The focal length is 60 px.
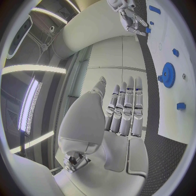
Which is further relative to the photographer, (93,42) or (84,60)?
(84,60)

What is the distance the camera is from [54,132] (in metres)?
1.395

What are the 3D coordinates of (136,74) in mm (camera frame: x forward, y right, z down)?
(826, 687, -351)

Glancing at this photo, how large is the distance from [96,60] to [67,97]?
1404mm

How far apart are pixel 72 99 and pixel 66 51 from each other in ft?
4.388

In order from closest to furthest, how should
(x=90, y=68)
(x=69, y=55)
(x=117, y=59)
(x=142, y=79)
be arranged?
(x=142, y=79) < (x=117, y=59) < (x=90, y=68) < (x=69, y=55)

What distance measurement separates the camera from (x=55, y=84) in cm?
154.9

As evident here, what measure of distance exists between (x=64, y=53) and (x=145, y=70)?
7.628ft

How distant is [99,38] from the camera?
107.9cm

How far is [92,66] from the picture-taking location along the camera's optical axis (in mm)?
1243

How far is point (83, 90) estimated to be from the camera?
47.78 inches

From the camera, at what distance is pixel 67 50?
1.358 meters

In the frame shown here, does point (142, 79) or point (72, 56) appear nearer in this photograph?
point (142, 79)

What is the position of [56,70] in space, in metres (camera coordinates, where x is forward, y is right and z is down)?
(1.209, -1.206, -0.650)

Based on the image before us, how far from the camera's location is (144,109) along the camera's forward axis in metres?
0.710

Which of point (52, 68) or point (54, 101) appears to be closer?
point (52, 68)

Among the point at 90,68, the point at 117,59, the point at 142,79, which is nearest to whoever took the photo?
the point at 142,79

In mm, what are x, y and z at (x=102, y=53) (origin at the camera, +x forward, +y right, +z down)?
(1186, 82, -894)

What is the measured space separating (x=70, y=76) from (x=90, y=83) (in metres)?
1.075

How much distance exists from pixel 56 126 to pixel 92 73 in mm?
1780

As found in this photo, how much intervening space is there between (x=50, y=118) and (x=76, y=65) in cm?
184.3

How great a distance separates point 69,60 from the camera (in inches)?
67.04

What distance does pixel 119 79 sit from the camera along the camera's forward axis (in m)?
0.938
